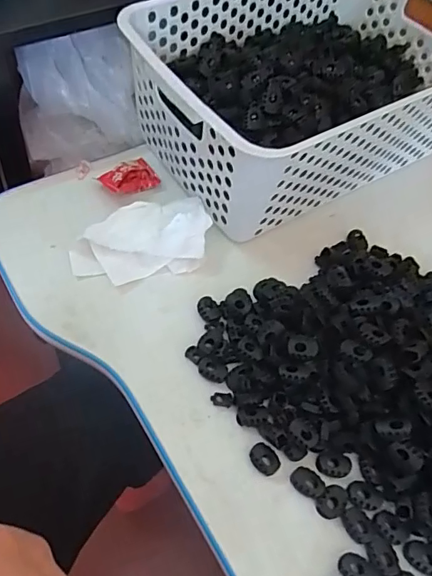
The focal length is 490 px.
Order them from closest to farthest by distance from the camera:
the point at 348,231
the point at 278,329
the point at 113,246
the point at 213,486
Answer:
the point at 213,486
the point at 278,329
the point at 113,246
the point at 348,231

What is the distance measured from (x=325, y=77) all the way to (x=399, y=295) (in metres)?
0.213

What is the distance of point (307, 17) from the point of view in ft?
1.859

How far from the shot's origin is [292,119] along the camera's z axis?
0.413 m

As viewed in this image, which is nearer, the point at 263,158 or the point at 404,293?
the point at 263,158

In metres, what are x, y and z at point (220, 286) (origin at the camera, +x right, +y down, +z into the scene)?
(0.001, 0.001, 0.422)

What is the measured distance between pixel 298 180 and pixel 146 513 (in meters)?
0.665

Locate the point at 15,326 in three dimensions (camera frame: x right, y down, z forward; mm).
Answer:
(-493, 97, 1145)

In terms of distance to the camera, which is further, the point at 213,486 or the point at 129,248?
the point at 129,248

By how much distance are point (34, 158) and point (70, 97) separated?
79mm

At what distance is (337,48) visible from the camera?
54.8 centimetres

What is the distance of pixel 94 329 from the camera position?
37.3cm

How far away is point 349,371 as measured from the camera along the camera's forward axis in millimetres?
347

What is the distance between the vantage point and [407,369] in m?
0.339

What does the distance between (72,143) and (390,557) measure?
0.466 metres

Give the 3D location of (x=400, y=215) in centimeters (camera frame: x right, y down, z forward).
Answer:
(16.9, -6.5, 49.3)

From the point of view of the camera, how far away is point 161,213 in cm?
42.7

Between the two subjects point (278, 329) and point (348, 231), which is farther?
point (348, 231)

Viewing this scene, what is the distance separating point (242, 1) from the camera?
500 mm

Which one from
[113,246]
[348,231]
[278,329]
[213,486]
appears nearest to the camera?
[213,486]

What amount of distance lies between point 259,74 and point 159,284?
19.3 cm

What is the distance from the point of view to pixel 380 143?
0.443 metres

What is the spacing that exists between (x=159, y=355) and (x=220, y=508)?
0.117 meters
